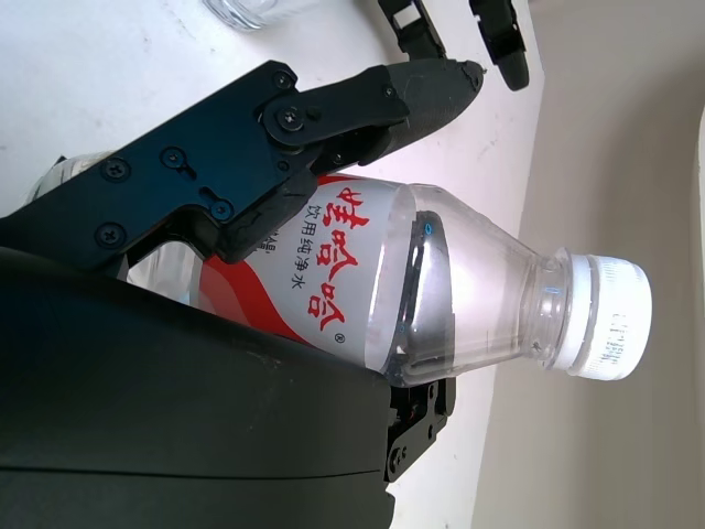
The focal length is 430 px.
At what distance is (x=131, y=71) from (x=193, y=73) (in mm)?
32

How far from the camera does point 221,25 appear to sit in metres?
0.22

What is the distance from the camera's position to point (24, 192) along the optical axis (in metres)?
0.15

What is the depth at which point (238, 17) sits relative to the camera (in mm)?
220

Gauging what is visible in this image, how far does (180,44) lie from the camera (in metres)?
0.20

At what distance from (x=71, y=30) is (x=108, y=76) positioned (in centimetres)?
1.8

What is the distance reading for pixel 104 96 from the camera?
0.17 m

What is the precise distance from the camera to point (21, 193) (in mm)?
150

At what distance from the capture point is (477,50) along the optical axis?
0.58 metres

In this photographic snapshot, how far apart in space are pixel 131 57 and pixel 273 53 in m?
0.09

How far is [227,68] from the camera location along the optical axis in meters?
0.22

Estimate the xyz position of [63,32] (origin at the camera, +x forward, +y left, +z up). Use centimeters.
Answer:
(15.7, 10.9, 8.5)

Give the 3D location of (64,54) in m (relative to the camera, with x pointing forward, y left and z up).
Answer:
(0.158, 0.110, 0.078)

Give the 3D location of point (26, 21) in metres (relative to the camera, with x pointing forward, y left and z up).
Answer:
(0.147, 0.115, 0.084)

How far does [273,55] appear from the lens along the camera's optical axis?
252 millimetres
